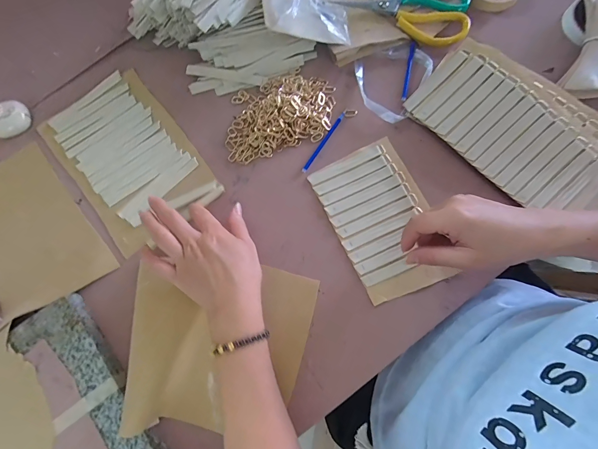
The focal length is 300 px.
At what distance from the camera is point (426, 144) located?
39.0 cm

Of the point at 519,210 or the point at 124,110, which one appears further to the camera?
the point at 124,110

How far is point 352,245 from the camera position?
36.8 centimetres

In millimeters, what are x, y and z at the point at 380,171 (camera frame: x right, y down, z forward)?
(104, -68, 388)

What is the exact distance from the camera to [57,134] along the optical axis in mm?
410

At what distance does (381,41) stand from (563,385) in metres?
0.425

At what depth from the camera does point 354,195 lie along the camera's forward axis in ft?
1.262

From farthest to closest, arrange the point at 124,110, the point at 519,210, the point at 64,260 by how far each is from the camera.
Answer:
the point at 124,110 > the point at 64,260 > the point at 519,210

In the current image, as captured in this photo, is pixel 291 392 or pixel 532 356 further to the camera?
pixel 291 392

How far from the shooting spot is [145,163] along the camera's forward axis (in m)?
0.403

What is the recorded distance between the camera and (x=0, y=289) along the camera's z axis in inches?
14.19

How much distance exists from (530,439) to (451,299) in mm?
159

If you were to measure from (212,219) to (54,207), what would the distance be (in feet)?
0.745

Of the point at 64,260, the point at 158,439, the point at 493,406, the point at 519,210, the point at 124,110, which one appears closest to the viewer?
the point at 493,406

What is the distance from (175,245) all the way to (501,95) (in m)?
0.420

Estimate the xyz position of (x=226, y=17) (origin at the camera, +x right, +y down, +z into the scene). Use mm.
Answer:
(-94, -268, 392)

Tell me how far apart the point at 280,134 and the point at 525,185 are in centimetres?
30.5

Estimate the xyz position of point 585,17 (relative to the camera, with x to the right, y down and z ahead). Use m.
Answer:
(0.393, -0.283, 0.414)

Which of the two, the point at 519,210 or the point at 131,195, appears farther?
the point at 131,195

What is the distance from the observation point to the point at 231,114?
1.365 ft

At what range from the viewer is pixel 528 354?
25.3 cm

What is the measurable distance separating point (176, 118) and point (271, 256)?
0.769 ft

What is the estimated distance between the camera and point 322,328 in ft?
1.151
